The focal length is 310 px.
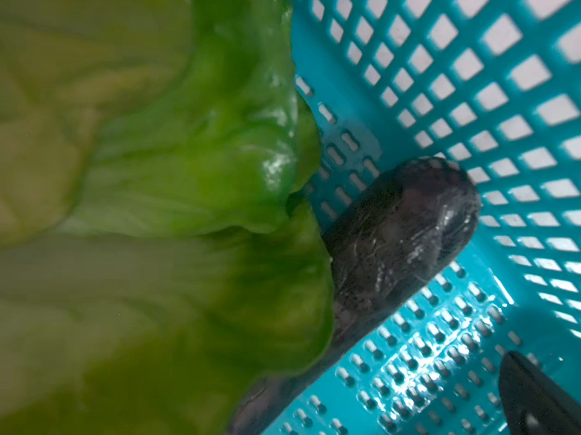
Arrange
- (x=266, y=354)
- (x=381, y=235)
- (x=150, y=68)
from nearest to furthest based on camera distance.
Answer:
(x=150, y=68) → (x=266, y=354) → (x=381, y=235)

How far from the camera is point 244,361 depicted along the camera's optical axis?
0.07 m

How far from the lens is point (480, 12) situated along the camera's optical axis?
0.06m

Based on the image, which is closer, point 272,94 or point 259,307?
point 272,94

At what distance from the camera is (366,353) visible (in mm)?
146

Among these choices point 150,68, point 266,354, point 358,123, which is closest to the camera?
point 150,68

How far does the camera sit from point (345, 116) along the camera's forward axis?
0.13 meters

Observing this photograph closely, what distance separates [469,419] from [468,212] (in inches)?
4.43

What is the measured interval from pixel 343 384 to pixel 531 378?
9.3cm

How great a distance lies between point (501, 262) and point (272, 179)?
0.390 ft

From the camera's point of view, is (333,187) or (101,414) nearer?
(101,414)

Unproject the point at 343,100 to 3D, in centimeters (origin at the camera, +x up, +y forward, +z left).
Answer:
(4.9, 13.3, -2.4)

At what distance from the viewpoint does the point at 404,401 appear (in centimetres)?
14.7

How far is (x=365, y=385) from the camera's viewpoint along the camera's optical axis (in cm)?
14.8

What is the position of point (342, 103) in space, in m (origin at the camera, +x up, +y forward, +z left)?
(0.048, 0.133, -0.024)

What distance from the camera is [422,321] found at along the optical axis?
5.54 inches

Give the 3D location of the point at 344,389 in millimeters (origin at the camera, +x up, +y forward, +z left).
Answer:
(-77, 150, -27)

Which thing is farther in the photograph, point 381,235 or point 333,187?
point 333,187

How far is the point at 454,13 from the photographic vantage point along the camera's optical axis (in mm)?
66

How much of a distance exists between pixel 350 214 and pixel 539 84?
0.07m

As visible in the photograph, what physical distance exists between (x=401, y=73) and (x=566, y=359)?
150 millimetres

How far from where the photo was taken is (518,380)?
7.7 cm
